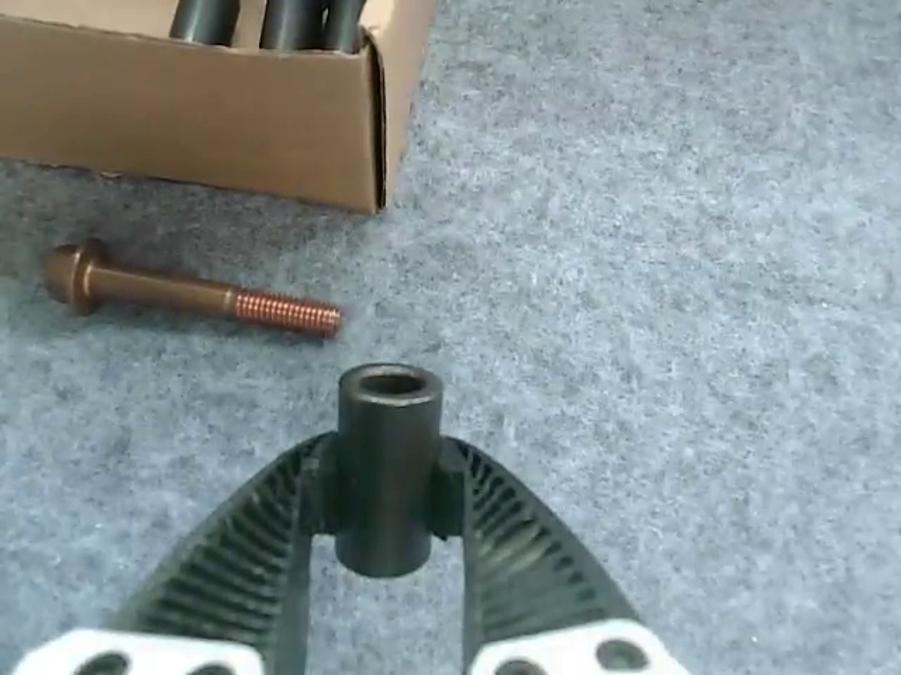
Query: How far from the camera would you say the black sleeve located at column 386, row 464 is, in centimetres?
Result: 11.0 cm
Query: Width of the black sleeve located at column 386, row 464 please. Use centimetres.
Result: 1.7 cm
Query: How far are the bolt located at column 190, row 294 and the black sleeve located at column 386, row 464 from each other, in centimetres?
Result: 8.2 cm
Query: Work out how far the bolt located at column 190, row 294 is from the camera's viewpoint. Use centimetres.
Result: 16.3 cm
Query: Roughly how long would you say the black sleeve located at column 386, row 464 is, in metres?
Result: 0.038 m
